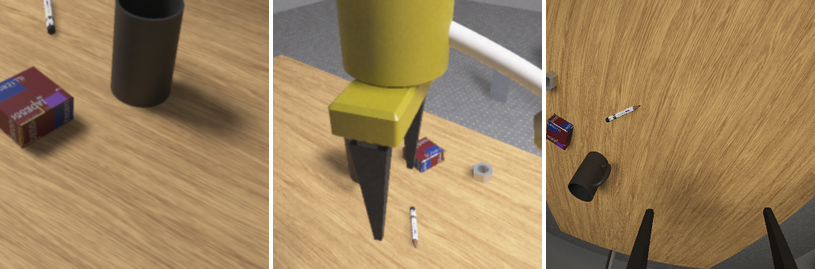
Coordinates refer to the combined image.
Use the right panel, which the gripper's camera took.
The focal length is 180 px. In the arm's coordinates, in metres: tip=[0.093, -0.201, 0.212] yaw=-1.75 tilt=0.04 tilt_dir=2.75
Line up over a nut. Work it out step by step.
Nut: pixel (546, 81)
Going straight down, the gripper lands at: (703, 94)
Offset right in the picture ~ -0.347 m
Offset up in the picture ~ 0.066 m
Picture right, in the arm's axes = (cos(yaw), sin(yaw)) = (cos(-1.75), sin(-1.75)) = (-0.178, -0.984)
Picture up, in the arm's axes = (-sin(yaw), cos(yaw)) = (0.984, -0.178)
Move = offset right * picture right + offset up * picture up = -0.347 * (-0.178, -0.984) + 0.066 * (0.984, -0.178) = (0.127, 0.330) m
Target = tip + move = (0.093, -0.201) + (0.127, 0.330) = (0.220, 0.129) m
Distance to move = sqrt(0.127**2 + 0.330**2) = 0.354 m
Lined up already (within 0.02 m)? 0.354 >= 0.02, so no
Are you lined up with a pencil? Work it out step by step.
Pencil: pixel (621, 113)
Going straight down, the gripper lands at: (703, 94)
Offset right in the picture ~ -0.165 m
Offset up in the picture ~ -0.032 m
Picture right, in the arm's axes = (cos(yaw), sin(yaw)) = (cos(-1.75), sin(-1.75)) = (-0.178, -0.984)
Picture up, in the arm's axes = (-sin(yaw), cos(yaw)) = (0.984, -0.178)
Move = offset right * picture right + offset up * picture up = -0.165 * (-0.178, -0.984) + (-0.032) * (0.984, -0.178) = (-0.002, 0.168) m
Target = tip + move = (0.093, -0.201) + (-0.002, 0.168) = (0.091, -0.033) m
Distance to move = sqrt((-0.002)**2 + 0.168**2) = 0.168 m
Lined up (within 0.02 m)? 0.168 >= 0.02, so no
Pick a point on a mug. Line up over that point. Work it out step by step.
Mug: pixel (589, 177)
Going straight down, the gripper lands at: (703, 94)
Offset right in the picture ~ -0.255 m
Offset up in the picture ~ -0.148 m
Picture right, in the arm's axes = (cos(yaw), sin(yaw)) = (cos(-1.75), sin(-1.75)) = (-0.178, -0.984)
Picture up, in the arm's axes = (-sin(yaw), cos(yaw)) = (0.984, -0.178)
Move = offset right * picture right + offset up * picture up = -0.255 * (-0.178, -0.984) + (-0.148) * (0.984, -0.178) = (-0.100, 0.277) m
Target = tip + move = (0.093, -0.201) + (-0.100, 0.277) = (-0.007, 0.076) m
Distance to move = sqrt((-0.100)**2 + 0.277**2) = 0.294 m
Lined up already (within 0.02 m)? 0.294 >= 0.02, so no
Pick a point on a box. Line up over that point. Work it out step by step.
Box: pixel (559, 131)
Going straight down, the gripper lands at: (703, 94)
Offset right in the picture ~ -0.337 m
Offset up in the picture ~ -0.055 m
Picture right, in the arm's axes = (cos(yaw), sin(yaw)) = (cos(-1.75), sin(-1.75)) = (-0.178, -0.984)
Picture up, in the arm's axes = (-sin(yaw), cos(yaw)) = (0.984, -0.178)
Move = offset right * picture right + offset up * picture up = -0.337 * (-0.178, -0.984) + (-0.055) * (0.984, -0.178) = (0.006, 0.341) m
Target = tip + move = (0.093, -0.201) + (0.006, 0.341) = (0.099, 0.140) m
Distance to move = sqrt(0.006**2 + 0.341**2) = 0.341 m
Lined up already (within 0.02 m)? 0.341 >= 0.02, so no
